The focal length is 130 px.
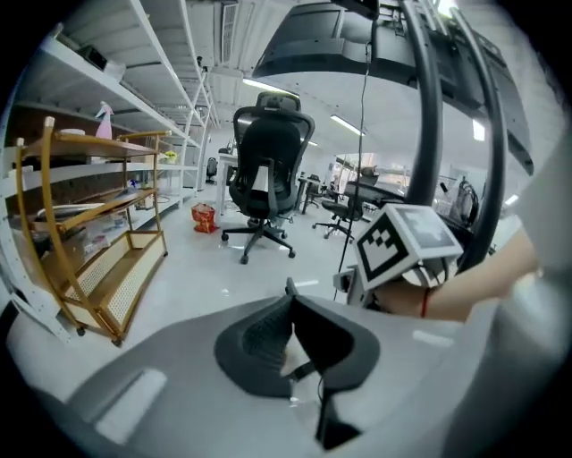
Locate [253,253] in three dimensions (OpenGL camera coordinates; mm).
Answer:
(-287, -201, -1058)

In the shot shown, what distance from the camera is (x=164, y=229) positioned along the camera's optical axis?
1.027 metres

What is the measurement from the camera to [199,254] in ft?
2.858

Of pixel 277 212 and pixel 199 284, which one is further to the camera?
pixel 277 212

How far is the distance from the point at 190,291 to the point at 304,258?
2.867 feet

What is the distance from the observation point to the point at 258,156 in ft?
2.529

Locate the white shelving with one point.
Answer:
(117, 63)

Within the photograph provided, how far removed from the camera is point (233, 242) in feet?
3.747

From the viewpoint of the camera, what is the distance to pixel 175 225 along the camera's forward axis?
1.149 metres

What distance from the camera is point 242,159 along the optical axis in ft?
2.633

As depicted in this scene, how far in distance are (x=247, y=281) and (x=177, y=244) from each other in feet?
2.209

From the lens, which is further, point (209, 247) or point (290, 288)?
point (209, 247)

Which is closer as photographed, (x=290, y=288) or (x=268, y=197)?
(x=290, y=288)

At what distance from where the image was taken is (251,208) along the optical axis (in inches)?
34.17

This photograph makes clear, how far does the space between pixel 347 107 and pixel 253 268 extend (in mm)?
3926

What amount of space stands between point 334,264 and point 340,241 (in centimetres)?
64.8

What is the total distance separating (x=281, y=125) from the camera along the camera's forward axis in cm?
69.5

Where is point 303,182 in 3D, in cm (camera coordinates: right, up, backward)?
(11.8, 38.2, -106.5)
